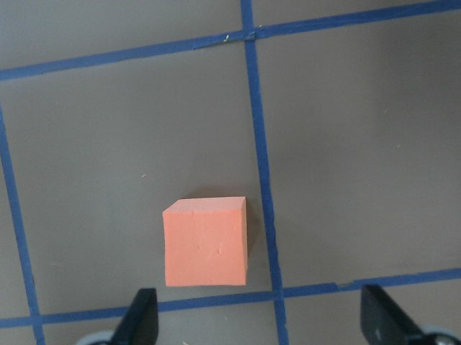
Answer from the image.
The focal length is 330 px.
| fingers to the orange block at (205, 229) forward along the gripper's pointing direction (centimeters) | 9 |
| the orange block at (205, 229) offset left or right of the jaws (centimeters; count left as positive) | 3 |
